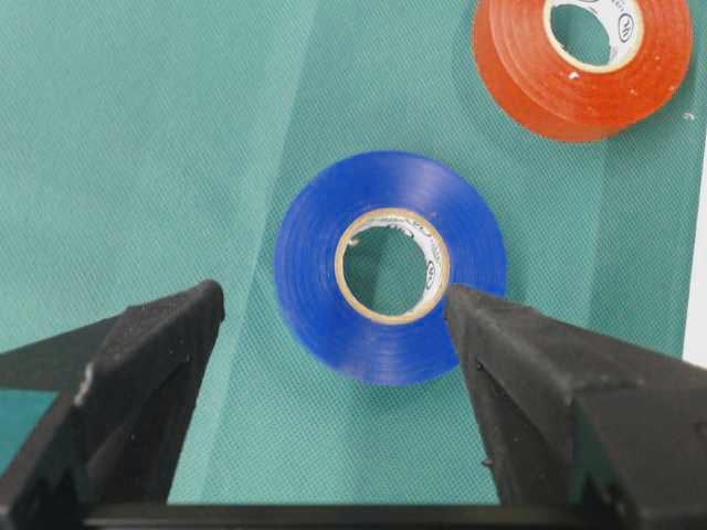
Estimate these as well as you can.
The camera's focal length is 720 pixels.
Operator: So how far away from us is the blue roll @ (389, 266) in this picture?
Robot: The camera is 24.5 centimetres from the blue roll @ (389, 266).
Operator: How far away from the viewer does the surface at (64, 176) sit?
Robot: I'd estimate 23.4 centimetres.
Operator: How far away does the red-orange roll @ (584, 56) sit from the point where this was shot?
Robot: 26.5 centimetres.
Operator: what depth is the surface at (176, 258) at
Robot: About 23.5 centimetres from the camera.
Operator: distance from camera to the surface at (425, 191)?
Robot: Somewhere near 23.1 centimetres.
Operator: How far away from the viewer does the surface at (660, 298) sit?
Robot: 25.7 centimetres from the camera.
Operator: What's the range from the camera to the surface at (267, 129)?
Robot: Roughly 24.5 centimetres from the viewpoint.
